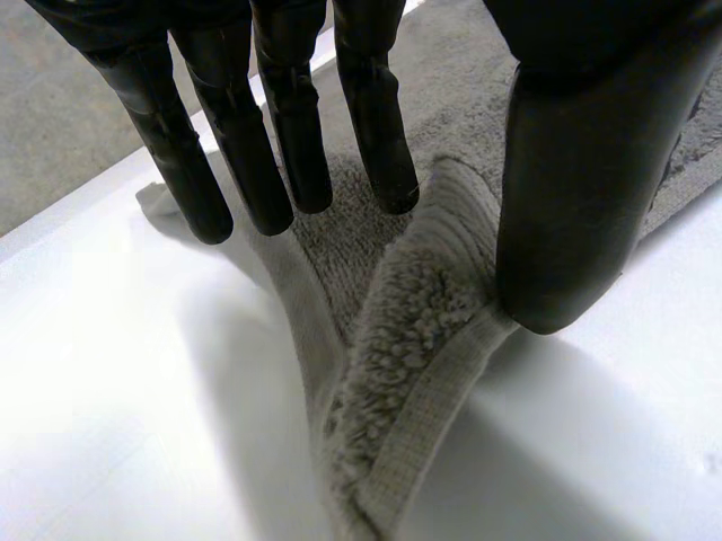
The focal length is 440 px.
Seen from the camera, point [69, 129] lies at a depth of 55.3 cm.
The distance from the camera to point [20, 41] is 50.3 cm.
In camera coordinates, point [2, 222] has a depth of 54.9 cm.
The distance between the lens and point [59, 158] is 55.8 cm.
Taking depth into account, point [143, 157] and point [78, 168] are 9.2 cm apart.
From the viewpoint of this photo, point [24, 115] is 52.5 cm away.
The range from the camera to point [78, 168] is 57.2 cm.
